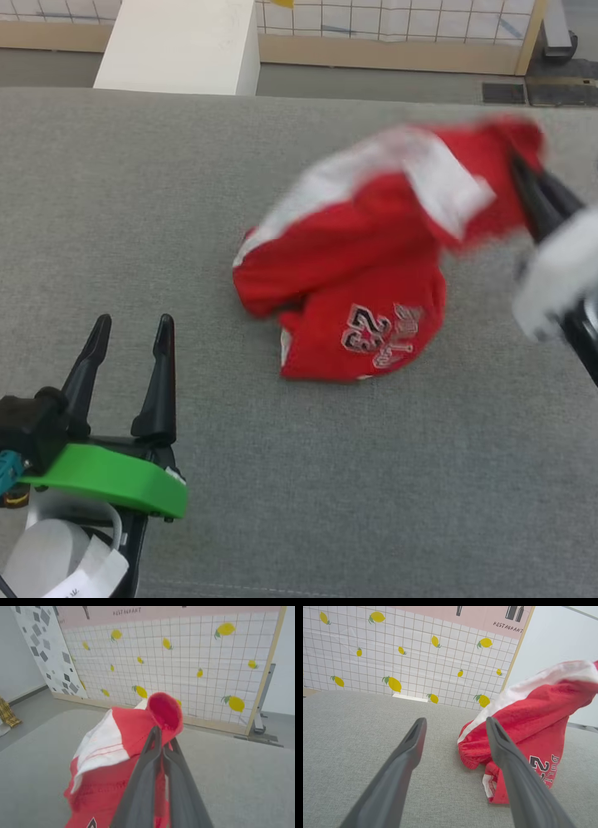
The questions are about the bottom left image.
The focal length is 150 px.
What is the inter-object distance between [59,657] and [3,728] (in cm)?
71.6

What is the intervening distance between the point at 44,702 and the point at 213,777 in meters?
1.797

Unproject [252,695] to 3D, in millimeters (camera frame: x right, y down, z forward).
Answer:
(510, -106, 704)

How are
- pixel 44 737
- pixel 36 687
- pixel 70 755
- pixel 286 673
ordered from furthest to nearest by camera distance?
pixel 36 687 → pixel 286 673 → pixel 44 737 → pixel 70 755

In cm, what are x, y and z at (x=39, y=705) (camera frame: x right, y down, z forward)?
(-106.7, -11.5, 156.0)

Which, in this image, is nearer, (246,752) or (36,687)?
(246,752)

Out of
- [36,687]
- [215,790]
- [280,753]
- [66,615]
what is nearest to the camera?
[215,790]

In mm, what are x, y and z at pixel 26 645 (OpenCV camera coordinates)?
(-1249, -735, 1606)

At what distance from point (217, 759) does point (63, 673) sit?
137.1cm

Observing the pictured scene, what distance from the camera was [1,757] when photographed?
45.4cm

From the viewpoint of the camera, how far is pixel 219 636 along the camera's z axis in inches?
25.39

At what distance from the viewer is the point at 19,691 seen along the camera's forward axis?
168.7 cm

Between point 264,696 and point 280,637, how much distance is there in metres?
0.288

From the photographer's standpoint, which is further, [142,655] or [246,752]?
[142,655]

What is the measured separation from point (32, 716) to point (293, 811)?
1731mm

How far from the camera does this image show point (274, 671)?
0.715 meters

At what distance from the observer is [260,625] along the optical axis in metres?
0.556

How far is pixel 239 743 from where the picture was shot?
1.183 ft

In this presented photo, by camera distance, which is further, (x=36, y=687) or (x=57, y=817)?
(x=36, y=687)

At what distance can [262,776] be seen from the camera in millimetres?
278

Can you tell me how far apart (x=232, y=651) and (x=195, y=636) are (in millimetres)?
180

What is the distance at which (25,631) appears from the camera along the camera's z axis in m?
1.233

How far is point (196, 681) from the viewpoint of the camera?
80.6 cm
